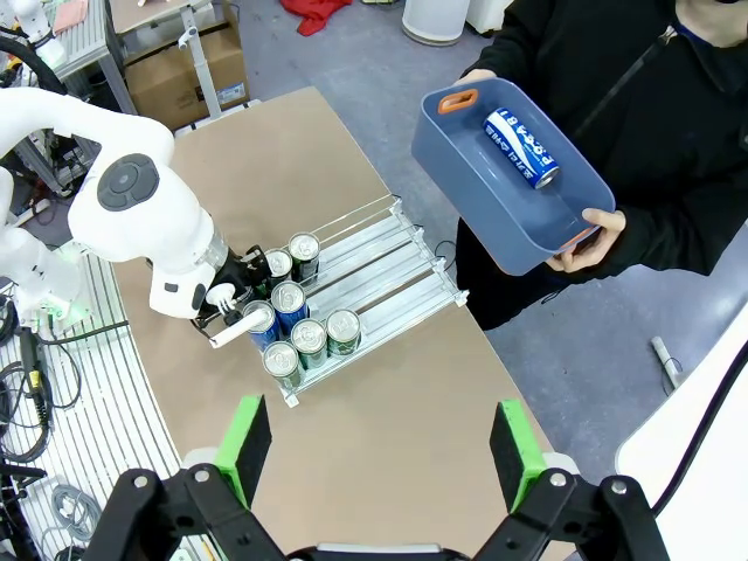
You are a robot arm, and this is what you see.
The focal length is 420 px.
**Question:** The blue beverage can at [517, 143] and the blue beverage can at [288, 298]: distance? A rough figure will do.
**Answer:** 0.43 m

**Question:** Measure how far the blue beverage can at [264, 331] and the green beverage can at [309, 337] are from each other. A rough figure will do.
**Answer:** 0.07 m

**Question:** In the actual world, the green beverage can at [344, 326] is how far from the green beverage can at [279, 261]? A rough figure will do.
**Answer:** 0.15 m

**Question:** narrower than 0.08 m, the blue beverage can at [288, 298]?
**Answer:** Yes

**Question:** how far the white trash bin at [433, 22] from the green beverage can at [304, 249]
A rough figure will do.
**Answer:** 2.21 m

